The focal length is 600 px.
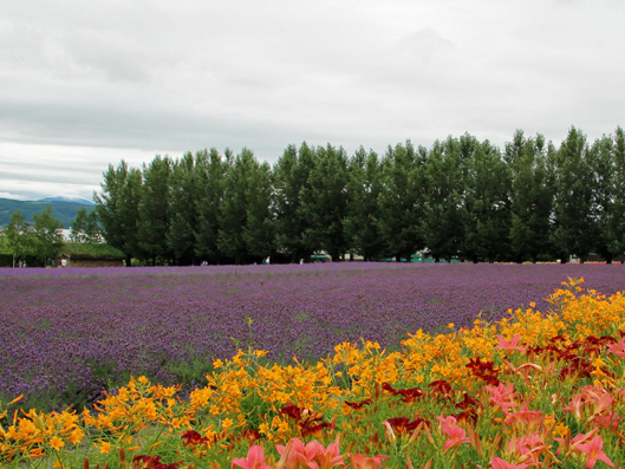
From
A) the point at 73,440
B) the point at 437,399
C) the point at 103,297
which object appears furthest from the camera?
the point at 103,297

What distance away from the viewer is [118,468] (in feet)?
7.86

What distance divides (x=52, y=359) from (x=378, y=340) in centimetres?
283

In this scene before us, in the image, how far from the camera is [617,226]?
90.5 feet

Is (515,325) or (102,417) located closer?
(102,417)

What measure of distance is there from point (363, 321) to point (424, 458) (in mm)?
4716

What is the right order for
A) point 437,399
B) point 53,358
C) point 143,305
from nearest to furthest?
point 437,399
point 53,358
point 143,305

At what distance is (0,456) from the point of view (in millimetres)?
2632

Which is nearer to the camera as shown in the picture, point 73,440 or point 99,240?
point 73,440

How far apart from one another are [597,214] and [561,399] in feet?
98.6

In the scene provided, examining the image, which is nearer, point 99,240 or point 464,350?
point 464,350

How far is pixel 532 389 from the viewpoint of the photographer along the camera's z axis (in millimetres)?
2507

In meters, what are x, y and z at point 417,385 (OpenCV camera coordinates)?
(0.58, 0.82, 3.27)

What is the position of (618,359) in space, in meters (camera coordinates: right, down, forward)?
(1.63, 0.67, 3.04)

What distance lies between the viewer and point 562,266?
17.3 meters

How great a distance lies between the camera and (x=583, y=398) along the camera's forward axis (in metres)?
2.09

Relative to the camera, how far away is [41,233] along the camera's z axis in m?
46.6

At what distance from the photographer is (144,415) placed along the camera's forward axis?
2.49 metres

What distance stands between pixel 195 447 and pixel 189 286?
10404 millimetres

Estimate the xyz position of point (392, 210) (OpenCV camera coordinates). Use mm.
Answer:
(4670, -1357, 34391)

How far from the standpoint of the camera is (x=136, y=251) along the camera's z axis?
4947 cm

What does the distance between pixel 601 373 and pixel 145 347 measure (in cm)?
434

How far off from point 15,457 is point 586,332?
3401mm
